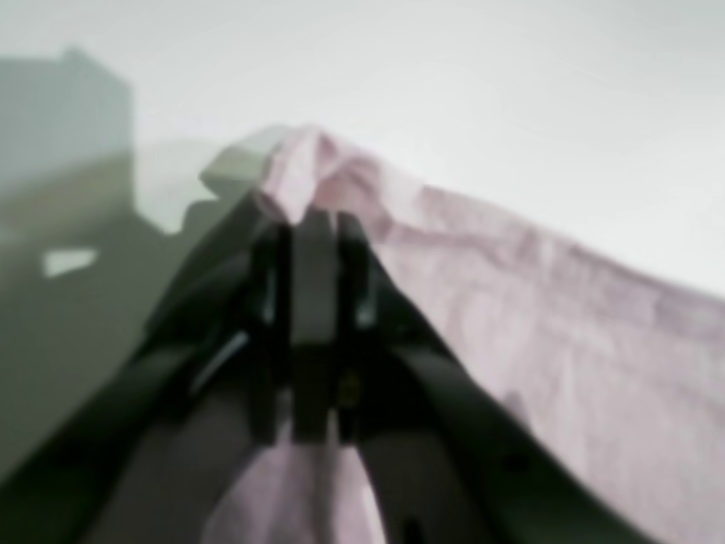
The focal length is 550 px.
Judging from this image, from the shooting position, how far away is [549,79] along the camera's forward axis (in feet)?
0.53

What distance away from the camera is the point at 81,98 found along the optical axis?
0.401 feet

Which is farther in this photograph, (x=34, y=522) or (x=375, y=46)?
(x=375, y=46)

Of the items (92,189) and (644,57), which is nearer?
(92,189)

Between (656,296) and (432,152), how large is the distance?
7.3 cm

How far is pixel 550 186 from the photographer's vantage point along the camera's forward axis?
15.2cm

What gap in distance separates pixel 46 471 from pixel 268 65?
0.11 meters

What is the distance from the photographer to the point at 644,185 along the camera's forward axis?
0.529 ft

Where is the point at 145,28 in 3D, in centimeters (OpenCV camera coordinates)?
(-5.3, -5.9, 13.0)

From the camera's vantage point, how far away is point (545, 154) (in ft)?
0.51

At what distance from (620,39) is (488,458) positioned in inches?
5.97

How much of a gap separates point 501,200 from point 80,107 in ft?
0.35

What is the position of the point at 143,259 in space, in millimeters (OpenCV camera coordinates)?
(-50, -3, 120)

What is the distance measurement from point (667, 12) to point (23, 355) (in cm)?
20.3

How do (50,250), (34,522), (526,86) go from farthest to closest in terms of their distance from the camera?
(526,86) > (50,250) > (34,522)

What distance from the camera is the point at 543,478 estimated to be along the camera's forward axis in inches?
2.44

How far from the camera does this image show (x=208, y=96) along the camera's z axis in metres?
0.13

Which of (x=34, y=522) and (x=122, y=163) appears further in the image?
(x=122, y=163)

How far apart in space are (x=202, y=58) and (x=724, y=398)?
16.6 cm

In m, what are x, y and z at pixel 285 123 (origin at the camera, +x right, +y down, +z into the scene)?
(-0.019, -0.037, 0.135)

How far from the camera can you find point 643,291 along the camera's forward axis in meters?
0.16

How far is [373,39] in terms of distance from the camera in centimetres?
14.7

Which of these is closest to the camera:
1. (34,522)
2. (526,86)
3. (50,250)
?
(34,522)
